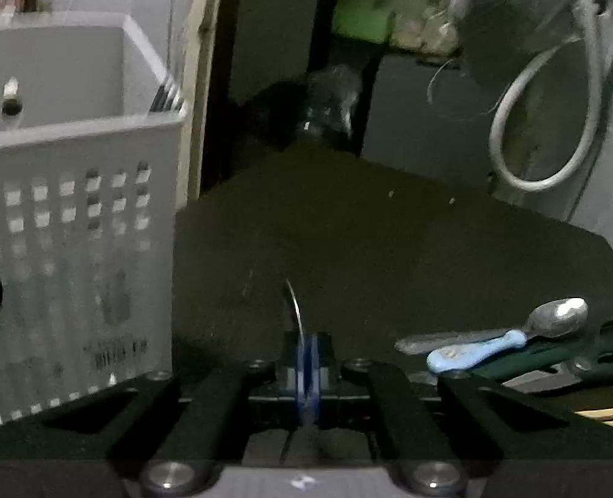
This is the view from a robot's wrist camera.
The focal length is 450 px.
depth from camera for the blue-handled spoon at (507, 339)
Report lengths in millimetres. Digits only.
288
Checking: how far is the thin metal utensil at (296, 305) from my camera right now (millimetres)? Digits only.
292
Work out how far the holder at (37, 202) is from the dark table at (360, 226). Report lengths in millimetres. Digits only.
342
